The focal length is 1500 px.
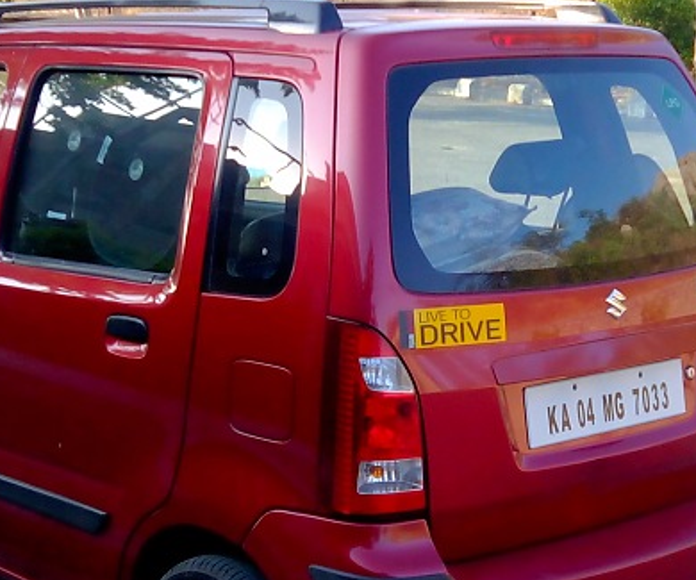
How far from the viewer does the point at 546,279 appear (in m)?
3.48

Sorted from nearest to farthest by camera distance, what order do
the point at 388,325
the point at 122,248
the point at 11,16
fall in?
1. the point at 388,325
2. the point at 122,248
3. the point at 11,16

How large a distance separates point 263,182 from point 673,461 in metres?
1.24

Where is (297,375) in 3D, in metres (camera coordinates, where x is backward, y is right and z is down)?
(-3.28, -0.11, 0.19)

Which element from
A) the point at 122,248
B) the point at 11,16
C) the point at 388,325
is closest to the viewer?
the point at 388,325

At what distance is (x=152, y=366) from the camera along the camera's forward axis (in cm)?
360

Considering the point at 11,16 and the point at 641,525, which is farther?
the point at 11,16

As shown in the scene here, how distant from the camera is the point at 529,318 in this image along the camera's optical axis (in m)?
3.40

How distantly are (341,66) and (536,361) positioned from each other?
79cm

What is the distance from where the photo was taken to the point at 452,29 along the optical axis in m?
3.52

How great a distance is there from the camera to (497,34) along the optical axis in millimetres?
3591

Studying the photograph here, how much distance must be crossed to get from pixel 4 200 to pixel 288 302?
47.2 inches

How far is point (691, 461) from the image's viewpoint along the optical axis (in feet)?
12.5

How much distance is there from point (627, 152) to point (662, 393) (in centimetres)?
64

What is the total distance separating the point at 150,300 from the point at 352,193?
650mm

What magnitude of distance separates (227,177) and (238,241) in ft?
0.57

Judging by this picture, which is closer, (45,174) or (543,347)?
(543,347)

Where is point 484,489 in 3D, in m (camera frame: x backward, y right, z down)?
(-3.33, 0.30, 0.44)

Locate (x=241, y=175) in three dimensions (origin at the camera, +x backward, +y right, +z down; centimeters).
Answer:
(-355, -25, -27)

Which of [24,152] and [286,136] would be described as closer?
[286,136]

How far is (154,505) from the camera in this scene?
362cm

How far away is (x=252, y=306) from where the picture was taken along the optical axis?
339 cm

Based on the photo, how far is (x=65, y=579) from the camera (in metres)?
3.99
